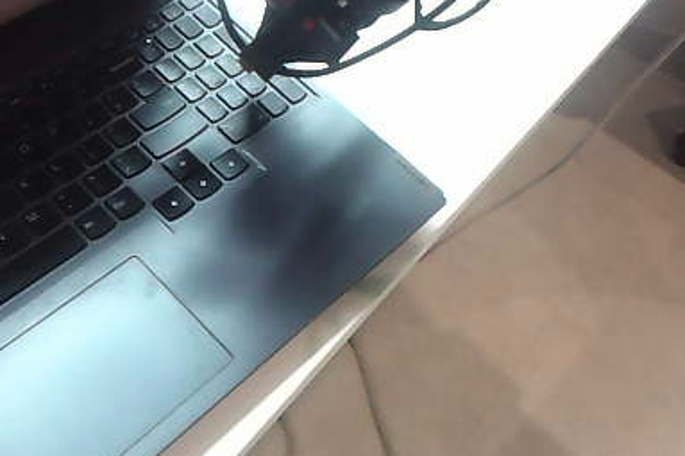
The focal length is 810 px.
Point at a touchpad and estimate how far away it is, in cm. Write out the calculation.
Position in the image: (47, 413)
Edges: (29, 329), (128, 447)
Size in pixels = sqrt((128 - 29)^2 + (447 - 329)^2) = 154 px
Real size ≈ 7.4 cm
Distance = focal length * real size / size in pixels = 810 * 7.4 / 154 = 38.9 cm
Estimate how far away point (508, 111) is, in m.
0.531
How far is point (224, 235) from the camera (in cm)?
43.1
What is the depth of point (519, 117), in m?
0.530
